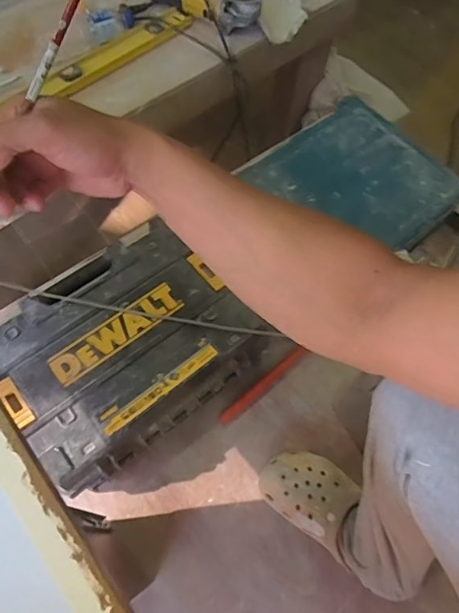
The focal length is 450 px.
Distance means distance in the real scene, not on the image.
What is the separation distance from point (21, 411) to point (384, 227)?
2.331 feet

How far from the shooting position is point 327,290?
1.108 feet

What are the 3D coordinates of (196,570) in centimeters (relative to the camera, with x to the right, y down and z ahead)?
(-5.1, 40.4, 68.5)

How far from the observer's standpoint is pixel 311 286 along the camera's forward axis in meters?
0.339

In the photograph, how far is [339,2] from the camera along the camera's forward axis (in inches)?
40.95

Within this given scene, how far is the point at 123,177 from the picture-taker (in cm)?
36.6

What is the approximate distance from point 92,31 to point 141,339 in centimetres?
66.4

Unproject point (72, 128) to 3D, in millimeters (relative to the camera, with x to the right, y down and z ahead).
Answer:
(-112, -127, 318)

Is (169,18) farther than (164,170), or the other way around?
(169,18)

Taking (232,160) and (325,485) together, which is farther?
(232,160)

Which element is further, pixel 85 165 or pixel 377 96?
pixel 377 96

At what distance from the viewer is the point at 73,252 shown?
1360 millimetres

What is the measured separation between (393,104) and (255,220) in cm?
138.1

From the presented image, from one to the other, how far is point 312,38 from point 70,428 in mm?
1053

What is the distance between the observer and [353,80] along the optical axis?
145.9cm

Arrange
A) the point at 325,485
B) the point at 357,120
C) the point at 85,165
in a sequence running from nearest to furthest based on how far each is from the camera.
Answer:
the point at 85,165, the point at 325,485, the point at 357,120

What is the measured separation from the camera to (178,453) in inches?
30.09

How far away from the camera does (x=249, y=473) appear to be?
2.497 ft

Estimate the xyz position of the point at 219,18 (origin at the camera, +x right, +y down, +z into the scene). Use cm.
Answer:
(-2.2, -60.3, 95.8)

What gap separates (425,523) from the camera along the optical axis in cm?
37.9

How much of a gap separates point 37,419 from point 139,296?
0.258 meters

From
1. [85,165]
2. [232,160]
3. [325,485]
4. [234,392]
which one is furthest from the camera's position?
[232,160]

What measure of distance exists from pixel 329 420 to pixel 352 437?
0.153 ft
